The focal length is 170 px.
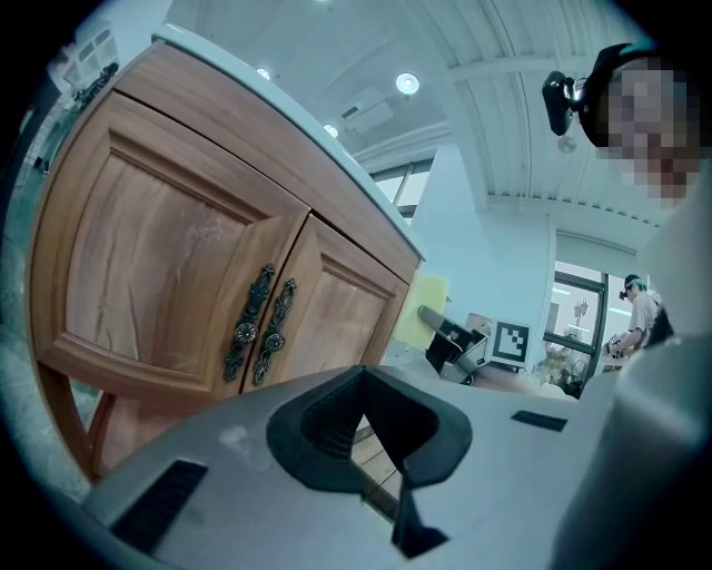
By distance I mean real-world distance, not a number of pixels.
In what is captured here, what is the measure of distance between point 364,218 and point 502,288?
241.5cm

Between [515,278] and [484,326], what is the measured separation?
2.33 meters

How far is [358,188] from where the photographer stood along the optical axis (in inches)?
8.69

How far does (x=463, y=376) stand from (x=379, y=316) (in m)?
0.18

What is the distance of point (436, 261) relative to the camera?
248.6cm

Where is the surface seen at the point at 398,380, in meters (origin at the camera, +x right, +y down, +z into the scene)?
(0.022, 0.053, 0.084)

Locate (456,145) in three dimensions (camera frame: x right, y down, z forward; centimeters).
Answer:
(225.6, -322.4, 291.7)

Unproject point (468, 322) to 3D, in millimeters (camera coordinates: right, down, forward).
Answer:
(1425, 501, 1940)

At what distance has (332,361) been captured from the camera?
0.27 meters

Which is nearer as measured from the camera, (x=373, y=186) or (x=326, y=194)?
(x=326, y=194)

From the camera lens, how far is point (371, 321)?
32.1 centimetres

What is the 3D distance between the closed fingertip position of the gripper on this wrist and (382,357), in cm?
28.5

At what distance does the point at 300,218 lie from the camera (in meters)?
0.18

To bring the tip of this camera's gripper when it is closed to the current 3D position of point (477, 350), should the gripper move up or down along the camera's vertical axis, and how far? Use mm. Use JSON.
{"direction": "down", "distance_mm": 41}

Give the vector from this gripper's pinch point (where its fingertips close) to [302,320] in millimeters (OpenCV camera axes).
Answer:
(-83, -6, 101)

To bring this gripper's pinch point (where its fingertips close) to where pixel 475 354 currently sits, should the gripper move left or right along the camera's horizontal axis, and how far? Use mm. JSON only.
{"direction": "right", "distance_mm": 157}

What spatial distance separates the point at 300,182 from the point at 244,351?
20.0 cm

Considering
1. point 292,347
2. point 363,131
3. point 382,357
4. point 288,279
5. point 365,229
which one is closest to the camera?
point 288,279

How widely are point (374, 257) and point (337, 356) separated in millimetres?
182

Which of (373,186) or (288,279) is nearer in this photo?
(288,279)

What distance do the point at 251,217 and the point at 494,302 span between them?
249.7cm

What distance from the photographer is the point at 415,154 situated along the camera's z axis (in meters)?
3.77

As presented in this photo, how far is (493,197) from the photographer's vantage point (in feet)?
6.81

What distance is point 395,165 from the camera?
4424mm

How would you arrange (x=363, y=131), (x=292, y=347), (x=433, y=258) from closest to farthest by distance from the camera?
(x=292, y=347) < (x=433, y=258) < (x=363, y=131)

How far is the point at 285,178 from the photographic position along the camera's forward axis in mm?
155

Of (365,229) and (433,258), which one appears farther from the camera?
(433,258)
